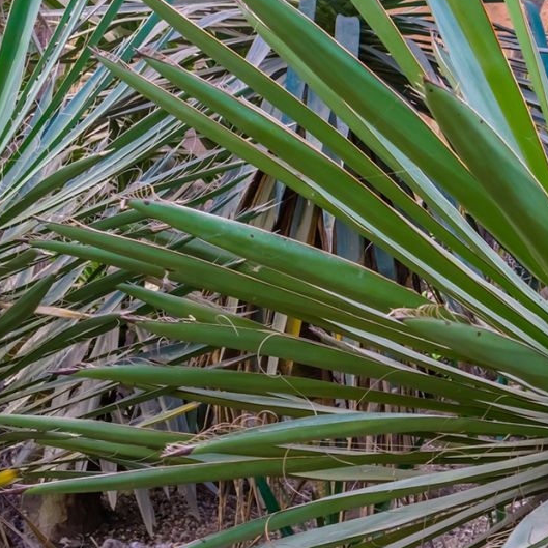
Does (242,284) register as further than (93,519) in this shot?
No

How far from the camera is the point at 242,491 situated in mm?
2753

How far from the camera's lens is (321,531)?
127 centimetres

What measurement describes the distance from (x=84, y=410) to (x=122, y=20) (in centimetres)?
120

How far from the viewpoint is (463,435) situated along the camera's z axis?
4.47 ft

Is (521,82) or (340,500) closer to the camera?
(340,500)

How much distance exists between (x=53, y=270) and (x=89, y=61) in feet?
2.85

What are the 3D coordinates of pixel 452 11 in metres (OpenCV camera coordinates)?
(0.23, -0.34, 1.32)

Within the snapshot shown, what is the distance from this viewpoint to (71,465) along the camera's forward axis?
8.00ft

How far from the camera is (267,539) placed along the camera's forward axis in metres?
1.27

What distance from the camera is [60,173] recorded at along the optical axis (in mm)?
1775

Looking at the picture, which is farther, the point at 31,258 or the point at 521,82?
the point at 521,82

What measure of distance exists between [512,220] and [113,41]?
2.42m

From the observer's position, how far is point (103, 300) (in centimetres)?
205

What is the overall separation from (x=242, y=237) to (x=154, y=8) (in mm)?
345

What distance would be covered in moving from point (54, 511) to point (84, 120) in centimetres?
266

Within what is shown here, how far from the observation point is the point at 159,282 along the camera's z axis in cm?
190

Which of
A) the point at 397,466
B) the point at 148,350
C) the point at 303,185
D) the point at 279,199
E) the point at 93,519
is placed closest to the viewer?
the point at 303,185

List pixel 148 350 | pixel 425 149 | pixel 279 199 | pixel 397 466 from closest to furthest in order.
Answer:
pixel 425 149 < pixel 397 466 < pixel 148 350 < pixel 279 199

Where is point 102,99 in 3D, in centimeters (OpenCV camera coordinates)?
(-38, -39, 233)

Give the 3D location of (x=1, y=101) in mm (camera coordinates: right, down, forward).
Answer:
(-518, -330, 1993)

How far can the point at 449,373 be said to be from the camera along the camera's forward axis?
4.37 feet

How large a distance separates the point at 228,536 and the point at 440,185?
541mm
